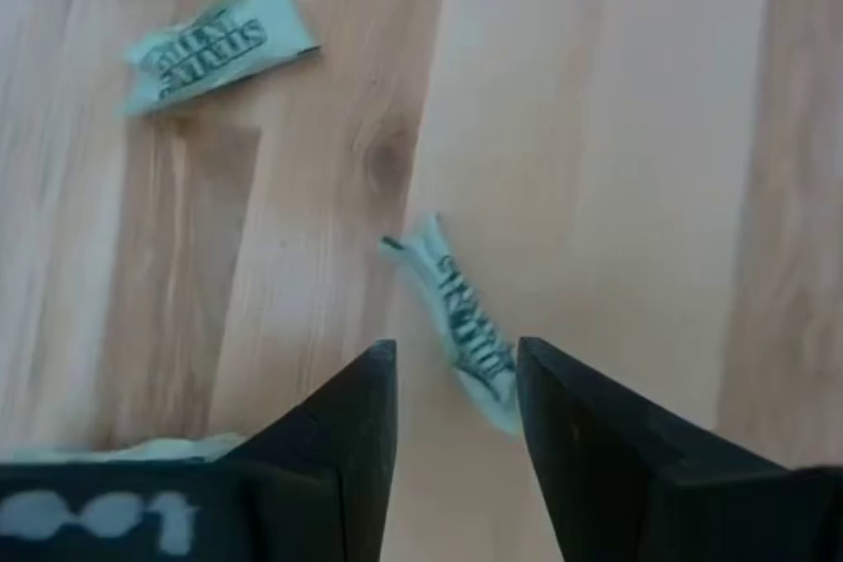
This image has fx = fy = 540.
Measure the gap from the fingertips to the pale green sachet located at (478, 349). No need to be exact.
2 centimeters.
